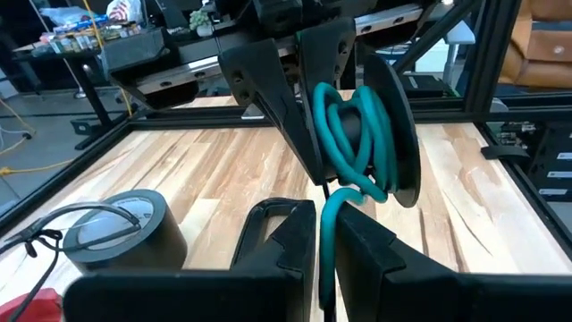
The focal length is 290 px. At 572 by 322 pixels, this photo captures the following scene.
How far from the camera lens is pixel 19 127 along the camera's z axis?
316.1 centimetres

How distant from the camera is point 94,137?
8.804ft

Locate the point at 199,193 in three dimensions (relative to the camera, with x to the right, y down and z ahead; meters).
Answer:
(-0.139, 0.047, 0.454)

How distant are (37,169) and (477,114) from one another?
2990mm

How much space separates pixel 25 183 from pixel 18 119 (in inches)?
69.92

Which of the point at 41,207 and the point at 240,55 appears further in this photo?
the point at 41,207

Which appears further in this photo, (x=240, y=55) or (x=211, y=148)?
(x=211, y=148)

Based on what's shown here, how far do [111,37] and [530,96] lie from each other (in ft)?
7.439

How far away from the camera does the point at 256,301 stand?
0.035 m

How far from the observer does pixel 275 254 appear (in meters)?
0.064

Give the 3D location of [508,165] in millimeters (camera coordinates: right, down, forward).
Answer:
(320, 2, 416)

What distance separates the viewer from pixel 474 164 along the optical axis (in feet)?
1.405

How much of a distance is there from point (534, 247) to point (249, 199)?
0.342 meters

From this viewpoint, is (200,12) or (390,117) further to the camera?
(200,12)

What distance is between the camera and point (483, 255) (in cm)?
30.5

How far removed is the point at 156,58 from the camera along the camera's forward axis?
141 millimetres

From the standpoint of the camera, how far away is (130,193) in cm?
35.1

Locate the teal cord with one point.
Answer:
(353, 134)
